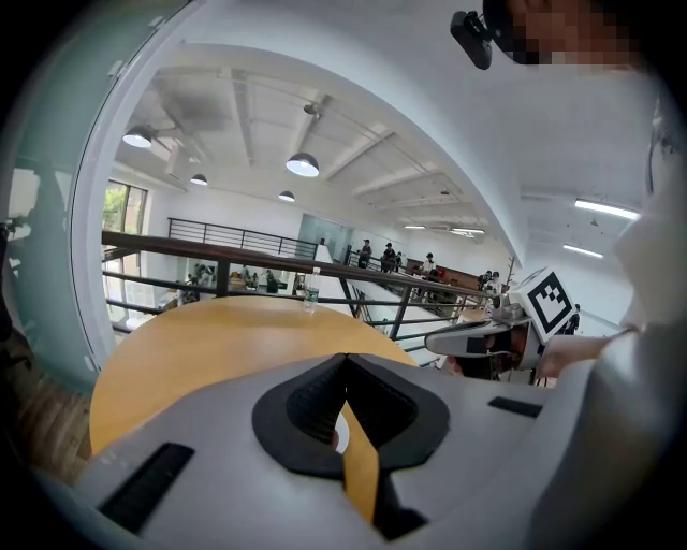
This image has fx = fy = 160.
Prompt: Determine whether the point at (433, 248) is positioned at a distance of less than 9 feet from the camera. Yes or no?
Response: no

Prompt: please estimate depth for the point at (364, 156)
Measure in feet.
Response: approximately 12.9 feet

Prompt: Is the point at (391, 188) more remote from the camera than the point at (381, 154)? Yes or no?
Response: yes

Prompt: Which is more close to camera, the point at (238, 205) or the point at (376, 157)?
Response: the point at (376, 157)

Prompt: Depth reading at the point at (210, 156), in feet?
Response: approximately 12.9 feet

